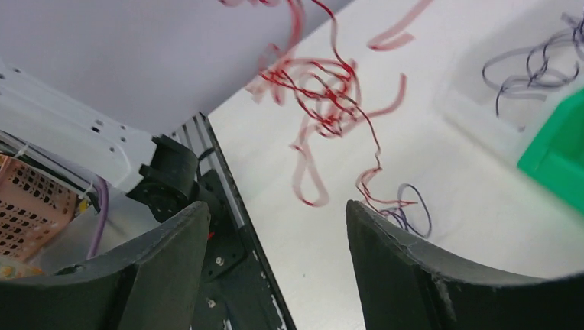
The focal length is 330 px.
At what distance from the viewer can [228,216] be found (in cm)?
47.3

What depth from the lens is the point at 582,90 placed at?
26.2 cm

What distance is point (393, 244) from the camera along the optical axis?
0.307 feet

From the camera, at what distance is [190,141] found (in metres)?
0.671

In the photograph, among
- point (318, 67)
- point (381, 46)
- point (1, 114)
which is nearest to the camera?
point (1, 114)

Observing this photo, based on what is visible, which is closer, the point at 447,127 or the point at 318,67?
the point at 447,127

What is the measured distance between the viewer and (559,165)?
0.272 metres

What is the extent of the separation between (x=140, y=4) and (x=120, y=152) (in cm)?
35.6

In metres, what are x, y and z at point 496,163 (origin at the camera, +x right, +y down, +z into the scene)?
(0.208, -0.002, 0.343)

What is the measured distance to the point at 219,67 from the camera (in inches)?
27.24

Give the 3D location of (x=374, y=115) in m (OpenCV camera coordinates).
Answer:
(0.114, -0.068, 0.462)

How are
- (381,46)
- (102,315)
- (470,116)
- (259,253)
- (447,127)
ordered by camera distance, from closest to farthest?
(102,315)
(470,116)
(447,127)
(259,253)
(381,46)

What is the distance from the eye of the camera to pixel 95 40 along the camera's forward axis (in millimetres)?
576

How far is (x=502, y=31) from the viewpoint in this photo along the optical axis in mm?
435

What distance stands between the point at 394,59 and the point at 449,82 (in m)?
0.107

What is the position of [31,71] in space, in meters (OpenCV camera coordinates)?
(-0.461, -0.166, 0.564)

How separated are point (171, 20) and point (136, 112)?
20.3cm

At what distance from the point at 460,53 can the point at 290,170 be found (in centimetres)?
27.9

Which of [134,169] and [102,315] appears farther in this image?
[134,169]

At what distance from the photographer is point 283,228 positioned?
16.77 inches

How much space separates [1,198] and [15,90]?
45.1 cm

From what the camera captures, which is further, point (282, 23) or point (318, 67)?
point (282, 23)

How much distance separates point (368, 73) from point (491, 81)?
6.84 inches
